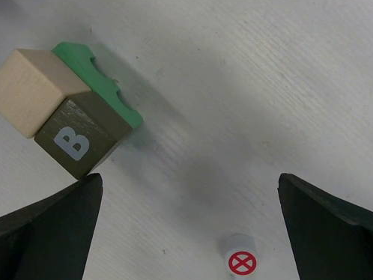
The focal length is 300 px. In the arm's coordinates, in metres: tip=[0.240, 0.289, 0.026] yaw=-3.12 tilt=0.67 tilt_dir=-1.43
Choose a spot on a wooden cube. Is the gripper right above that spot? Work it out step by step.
Wooden cube: at (27, 89)
Going straight down, the gripper lands at: (198, 152)
Gap right in the picture ≈ -0.072 m
Gap up in the picture ≈ 0.043 m
Picture right, in the arm's axes = (cos(yaw), sin(yaw)) = (cos(-3.12), sin(-3.12)) = (-1.000, -0.022)
Picture up, in the arm's axes = (-sin(yaw), cos(yaw)) = (0.022, -1.000)
Move = gap right × picture right + gap up × picture up = -0.072 × (-1.000, -0.022) + 0.043 × (0.022, -1.000) = (0.073, -0.041) m
Target = tip + move = (0.240, 0.289) + (0.073, -0.041) = (0.313, 0.248) m
Length of the move = √(0.073² + (-0.041)²) = 0.084 m
Lined up (within 0.02 m)? 0.084 ≥ 0.02, so no
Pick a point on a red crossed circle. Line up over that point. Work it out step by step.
Red crossed circle: at (239, 265)
Going straight down, the gripper lands at: (198, 152)
Gap right in the picture ≈ 0.027 m
Gap up in the picture ≈ -0.071 m
Picture right, in the arm's axes = (cos(yaw), sin(yaw)) = (cos(-3.12), sin(-3.12)) = (-1.000, -0.022)
Picture up, in the arm's axes = (-sin(yaw), cos(yaw)) = (0.022, -1.000)
Move = gap right × picture right + gap up × picture up = 0.027 × (-1.000, -0.022) + (-0.071) × (0.022, -1.000) = (-0.029, 0.070) m
Target = tip + move = (0.240, 0.289) + (-0.029, 0.070) = (0.211, 0.359) m
Length of the move = √((-0.029)² + 0.070²) = 0.076 m
Lined up already (within 0.02 m)? 0.076 ≥ 0.02, so no
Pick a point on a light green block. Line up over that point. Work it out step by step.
Light green block: at (102, 84)
Going straight down, the gripper lands at: (198, 152)
Gap right in the picture ≈ -0.053 m
Gap up in the picture ≈ 0.043 m
Picture right, in the arm's axes = (cos(yaw), sin(yaw)) = (cos(-3.12), sin(-3.12)) = (-1.000, -0.022)
Picture up, in the arm's axes = (-sin(yaw), cos(yaw)) = (0.022, -1.000)
Move = gap right × picture right + gap up × picture up = -0.053 × (-1.000, -0.022) + 0.043 × (0.022, -1.000) = (0.054, -0.042) m
Target = tip + move = (0.240, 0.289) + (0.054, -0.042) = (0.294, 0.247) m
Length of the move = √(0.054² + (-0.042)²) = 0.068 m
Lined up already (within 0.02 m)? 0.068 ≥ 0.02, so no
